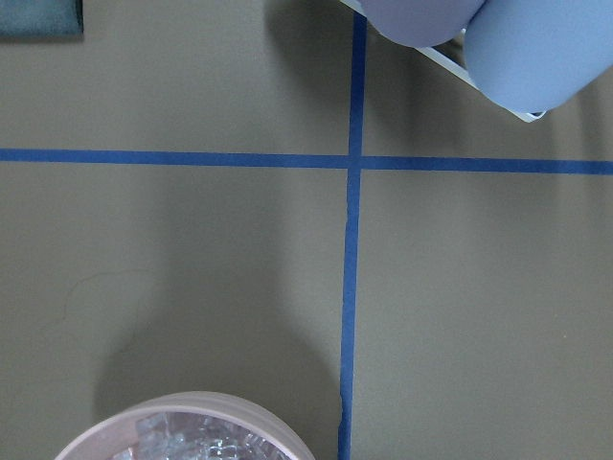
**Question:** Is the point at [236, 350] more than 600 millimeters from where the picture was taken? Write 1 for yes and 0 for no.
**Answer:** 0

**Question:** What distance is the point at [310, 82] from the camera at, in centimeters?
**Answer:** The camera is 34.0 centimeters from the point at [310, 82].

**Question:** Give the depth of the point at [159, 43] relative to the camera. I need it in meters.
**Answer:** Looks like 0.345 meters.

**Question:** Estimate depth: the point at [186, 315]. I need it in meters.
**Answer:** Approximately 0.355 meters.

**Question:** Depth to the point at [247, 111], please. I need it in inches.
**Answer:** Roughly 13.5 inches.

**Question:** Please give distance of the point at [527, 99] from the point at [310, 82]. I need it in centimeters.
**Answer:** Roughly 15.4 centimeters.

